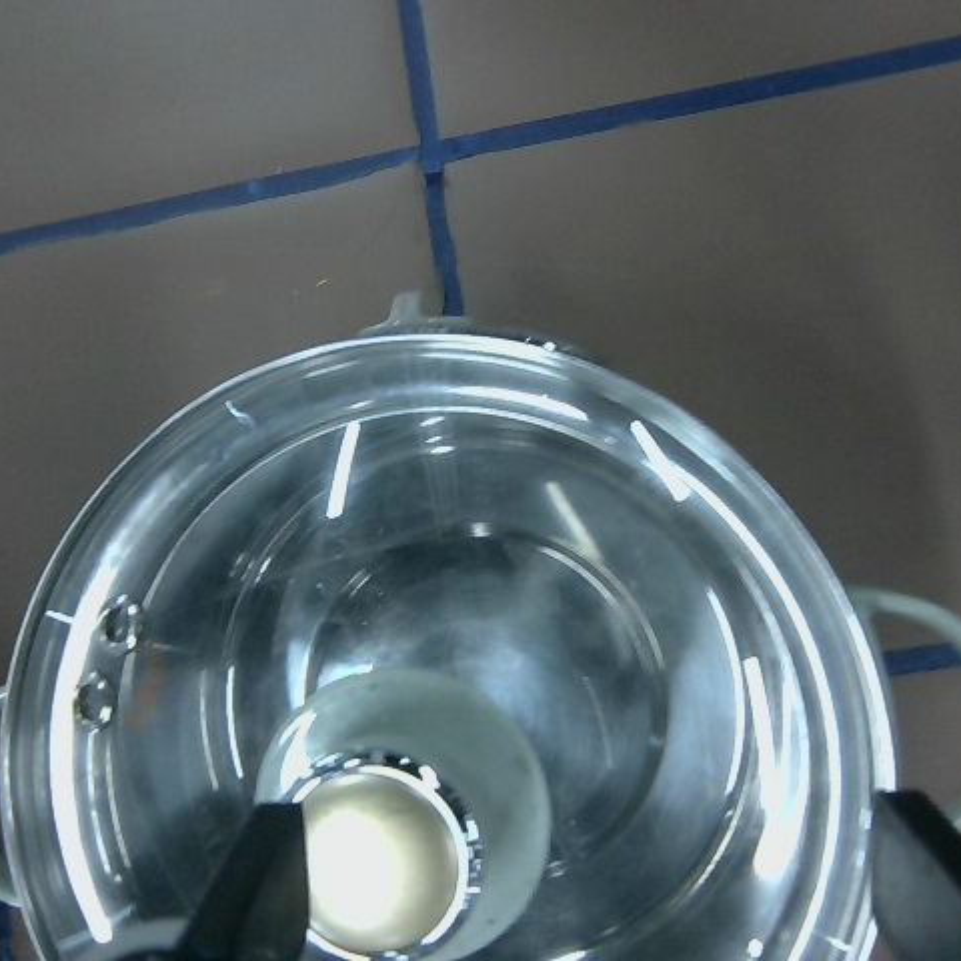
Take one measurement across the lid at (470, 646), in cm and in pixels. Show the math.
Actual size: about 23.4 cm
Edges: (19, 644), (870, 648)
Size in the image = sqrt((870 - 19)^2 + (648 - 644)^2) = 851 px
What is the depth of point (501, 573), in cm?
33.3
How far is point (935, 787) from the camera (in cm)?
36.4
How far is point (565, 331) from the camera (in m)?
0.387
